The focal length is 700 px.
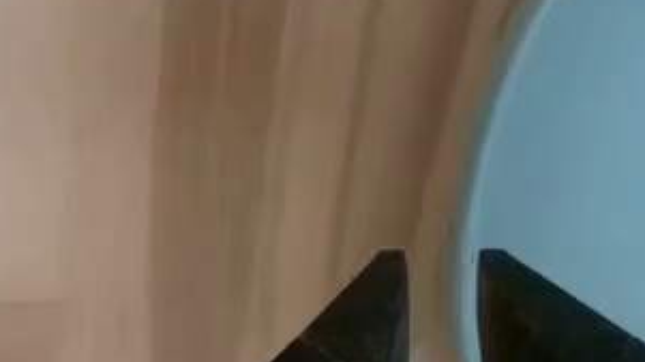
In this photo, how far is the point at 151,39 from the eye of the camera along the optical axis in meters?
0.163

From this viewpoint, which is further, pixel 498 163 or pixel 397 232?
pixel 397 232

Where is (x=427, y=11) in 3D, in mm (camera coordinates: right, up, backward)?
(28, 44, -179)

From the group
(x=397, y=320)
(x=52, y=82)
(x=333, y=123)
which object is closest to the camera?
(x=397, y=320)

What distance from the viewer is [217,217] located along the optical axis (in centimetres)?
18.2

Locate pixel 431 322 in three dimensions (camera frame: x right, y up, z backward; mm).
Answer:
(30, -38, -189)

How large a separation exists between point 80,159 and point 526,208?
11.0 centimetres

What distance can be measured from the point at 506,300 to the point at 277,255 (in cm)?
10.9

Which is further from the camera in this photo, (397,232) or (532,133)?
(397,232)

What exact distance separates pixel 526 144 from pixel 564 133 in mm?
11

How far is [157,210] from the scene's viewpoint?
17.7 centimetres

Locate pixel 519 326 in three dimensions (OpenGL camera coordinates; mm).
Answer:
(24, -17, -82)

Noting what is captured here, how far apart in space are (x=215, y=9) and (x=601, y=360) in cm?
12.5

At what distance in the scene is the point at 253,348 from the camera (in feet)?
0.647

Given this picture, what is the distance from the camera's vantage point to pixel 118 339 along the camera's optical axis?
18.5 centimetres

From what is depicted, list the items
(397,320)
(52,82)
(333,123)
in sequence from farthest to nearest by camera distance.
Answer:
(333,123) → (52,82) → (397,320)

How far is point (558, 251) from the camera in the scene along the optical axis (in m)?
0.181

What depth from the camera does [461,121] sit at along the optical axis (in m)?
0.192

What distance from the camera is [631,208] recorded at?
0.600ft

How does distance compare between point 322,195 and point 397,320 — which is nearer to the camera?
point 397,320

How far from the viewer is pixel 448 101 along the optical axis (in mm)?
189

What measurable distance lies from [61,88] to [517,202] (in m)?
0.113

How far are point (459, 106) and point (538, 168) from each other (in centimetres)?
3.0
